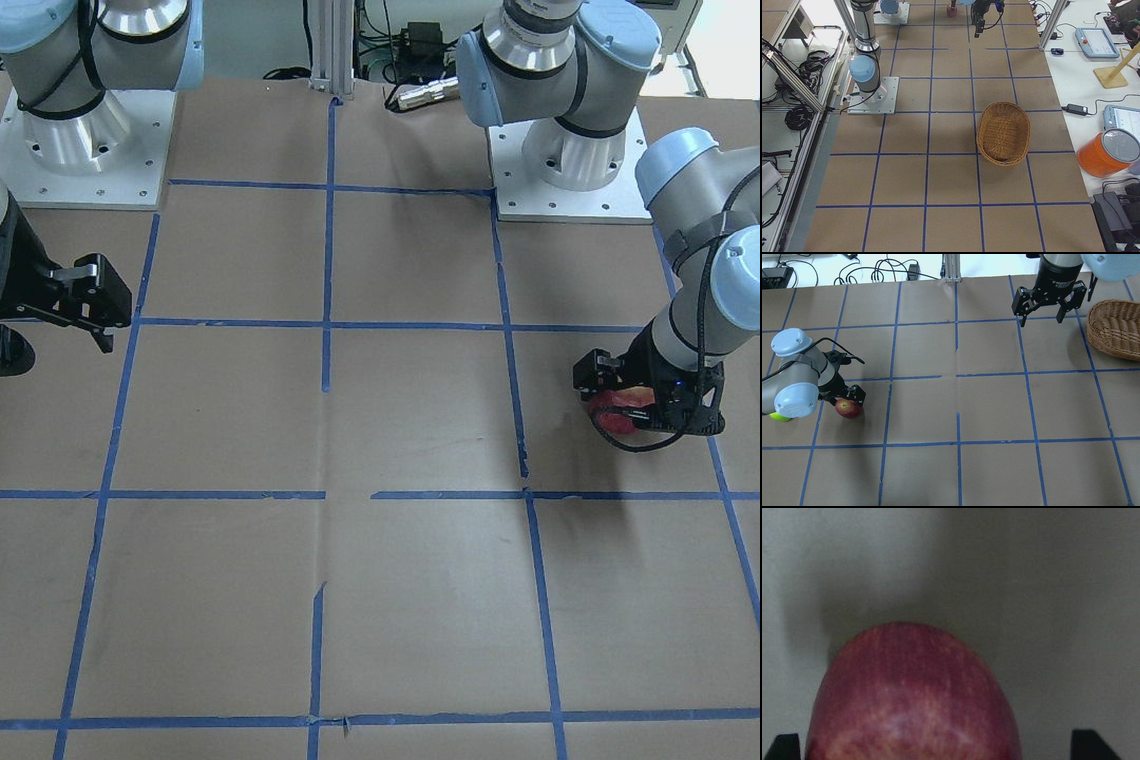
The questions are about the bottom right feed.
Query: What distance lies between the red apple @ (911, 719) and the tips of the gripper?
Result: 3.4 cm
